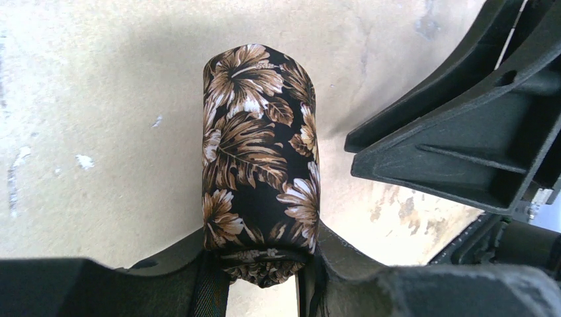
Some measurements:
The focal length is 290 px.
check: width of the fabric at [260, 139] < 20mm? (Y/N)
N

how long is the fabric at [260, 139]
83mm

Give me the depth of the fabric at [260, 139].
88mm

